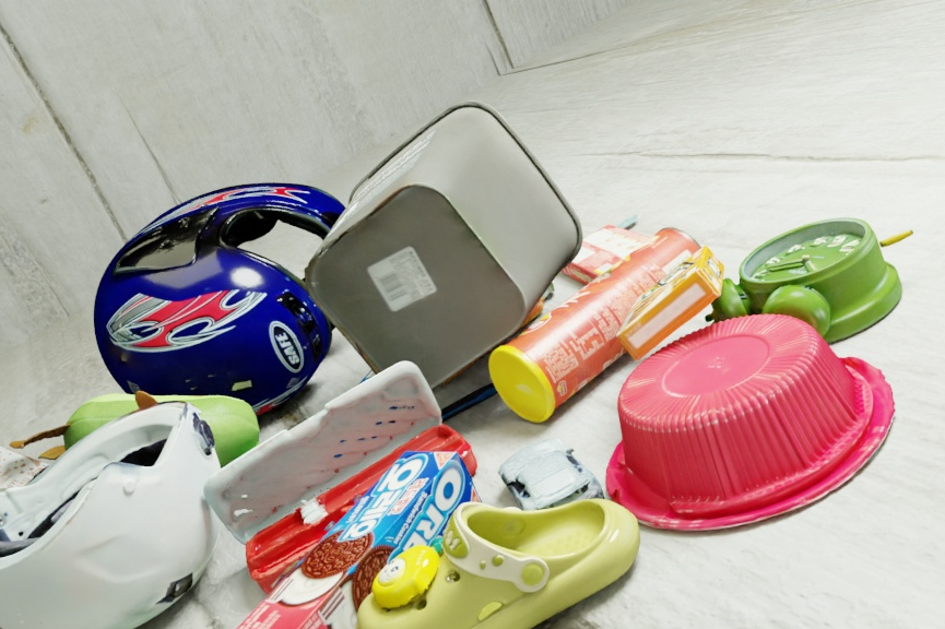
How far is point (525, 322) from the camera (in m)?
1.02
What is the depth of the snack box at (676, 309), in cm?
75.7
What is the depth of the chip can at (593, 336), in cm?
86.6
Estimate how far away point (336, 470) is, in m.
0.76
